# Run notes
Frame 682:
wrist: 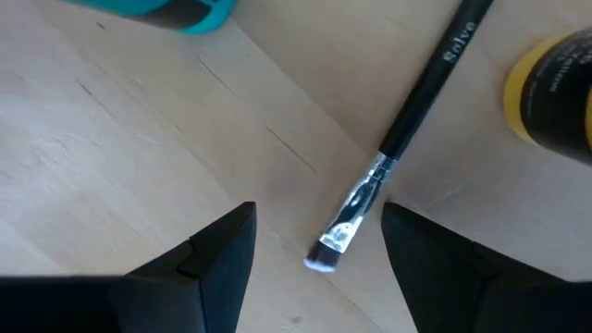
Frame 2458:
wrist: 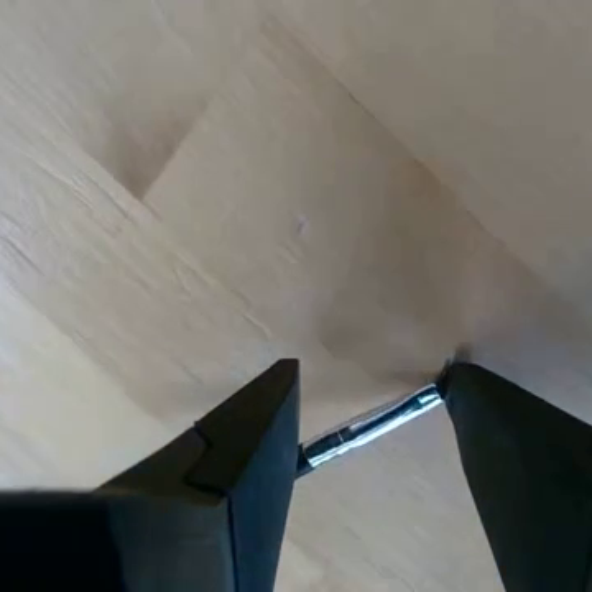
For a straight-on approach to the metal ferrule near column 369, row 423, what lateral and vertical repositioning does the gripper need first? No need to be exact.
0.00 meters to the left / 0.01 meters down
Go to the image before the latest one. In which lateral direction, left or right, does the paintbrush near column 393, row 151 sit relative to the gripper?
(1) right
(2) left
(1)
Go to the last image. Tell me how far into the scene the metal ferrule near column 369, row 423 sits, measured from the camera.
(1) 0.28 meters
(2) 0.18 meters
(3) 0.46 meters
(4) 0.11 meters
(4)
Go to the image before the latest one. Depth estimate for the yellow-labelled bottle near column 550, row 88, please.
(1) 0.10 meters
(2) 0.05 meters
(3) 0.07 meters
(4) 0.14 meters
(3)
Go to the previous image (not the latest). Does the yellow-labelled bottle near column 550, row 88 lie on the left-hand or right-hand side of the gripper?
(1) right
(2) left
(1)
